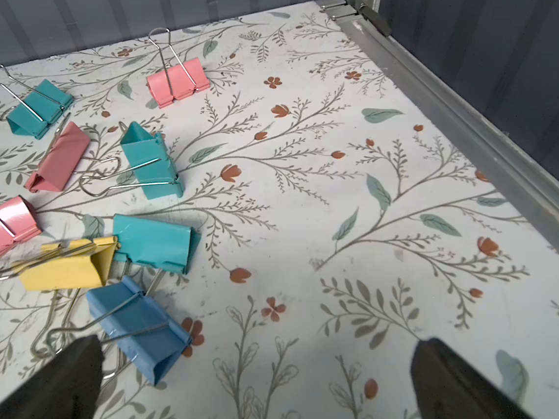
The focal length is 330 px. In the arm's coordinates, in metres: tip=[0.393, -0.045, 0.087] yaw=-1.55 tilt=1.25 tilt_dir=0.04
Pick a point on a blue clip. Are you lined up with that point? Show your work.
Blue clip: at (155, 347)
Going straight down, the gripper lands at: (271, 415)
Offset right in the picture: about -0.055 m
Offset up in the picture: about 0.023 m
Picture right, in the arm's axes = (cos(yaw), sin(yaw)) = (cos(-1.55), sin(-1.55)) = (0.021, -1.000)
Picture up, in the arm's axes = (-sin(yaw), cos(yaw)) = (1.000, 0.021)
Move = offset right * picture right + offset up * picture up = -0.055 * (0.021, -1.000) + 0.023 * (1.000, 0.021) = (0.022, 0.055) m
Target = tip + move = (0.393, -0.045) + (0.022, 0.055) = (0.415, 0.010) m
Length of the move = sqrt(0.022^2 + 0.055^2) = 0.059 m
Lined up (within 0.02 m)? 0.059 >= 0.02, so no
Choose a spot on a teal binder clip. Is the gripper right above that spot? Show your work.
Teal binder clip: at (37, 112)
Going straight down, the gripper lands at: (271, 415)
Offset right in the picture: about -0.194 m
Offset up in the picture: about 0.196 m
Picture right, in the arm's axes = (cos(yaw), sin(yaw)) = (cos(-1.55), sin(-1.55)) = (0.021, -1.000)
Picture up, in the arm's axes = (-sin(yaw), cos(yaw)) = (1.000, 0.021)
Move = offset right * picture right + offset up * picture up = -0.194 * (0.021, -1.000) + 0.196 * (1.000, 0.021) = (0.192, 0.198) m
Target = tip + move = (0.393, -0.045) + (0.192, 0.198) = (0.585, 0.153) m
Length of the move = sqrt(0.192^2 + 0.198^2) = 0.276 m
Lined up (within 0.02 m)? 0.276 >= 0.02, so no
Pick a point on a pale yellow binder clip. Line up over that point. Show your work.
Pale yellow binder clip: at (80, 267)
Going straight down, the gripper lands at: (271, 415)
Offset right in the picture: about -0.101 m
Offset up in the picture: about 0.058 m
Picture right, in the arm's axes = (cos(yaw), sin(yaw)) = (cos(-1.55), sin(-1.55)) = (0.021, -1.000)
Picture up, in the arm's axes = (-sin(yaw), cos(yaw)) = (1.000, 0.021)
Move = offset right * picture right + offset up * picture up = -0.101 * (0.021, -1.000) + 0.058 * (1.000, 0.021) = (0.056, 0.102) m
Target = tip + move = (0.393, -0.045) + (0.056, 0.102) = (0.449, 0.057) m
Length of the move = sqrt(0.056^2 + 0.102^2) = 0.116 m
Lined up before moving (within 0.02 m)? 0.116 >= 0.02, so no
